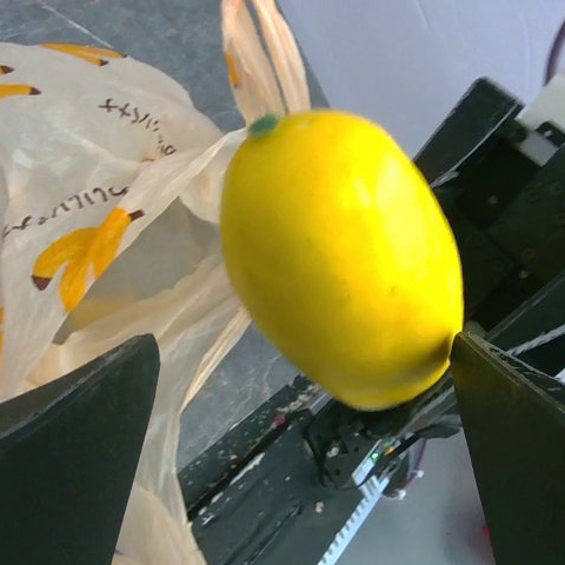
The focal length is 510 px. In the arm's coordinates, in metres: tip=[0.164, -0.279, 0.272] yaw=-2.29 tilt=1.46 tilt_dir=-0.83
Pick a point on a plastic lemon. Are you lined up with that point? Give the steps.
Plastic lemon: pixel (334, 232)
Spot straight below the gripper: (303, 347)
Error right in the picture ≈ -0.030 m, ignoring height (the point only appears right of the landing spot because of the viewpoint)
Error up in the picture ≈ 0.004 m
Picture right, in the arm's axes = (cos(yaw), sin(yaw)) = (cos(-2.29), sin(-2.29)) = (-0.659, -0.752)
Picture up, in the arm's axes = (-sin(yaw), cos(yaw)) = (0.752, -0.659)
Move = error right × picture right + error up × picture up = -0.030 × (-0.659, -0.752) + 0.004 × (0.752, -0.659) = (0.023, 0.020) m
New position = tip + move = (0.164, -0.279) + (0.023, 0.020) = (0.187, -0.259) m
Length of the move = √(0.023² + 0.020²) = 0.030 m
Lined up (within 0.02 m)? 0.030 ≥ 0.02, so no
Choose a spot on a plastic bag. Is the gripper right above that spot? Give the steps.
Plastic bag: pixel (17, 164)
Spot straight below the gripper: (303, 347)
Error right in the picture ≈ -0.068 m
Error up in the picture ≈ 0.117 m
Picture right, in the arm's axes = (cos(yaw), sin(yaw)) = (cos(-2.29), sin(-2.29)) = (-0.659, -0.752)
Picture up, in the arm's axes = (-sin(yaw), cos(yaw)) = (0.752, -0.659)
Move = error right × picture right + error up × picture up = -0.068 × (-0.659, -0.752) + 0.117 × (0.752, -0.659) = (0.133, -0.026) m
New position = tip + move = (0.164, -0.279) + (0.133, -0.026) = (0.297, -0.305) m
Length of the move = √(0.133² + (-0.026)²) = 0.136 m
Lined up (within 0.02 m)? 0.136 ≥ 0.02, so no
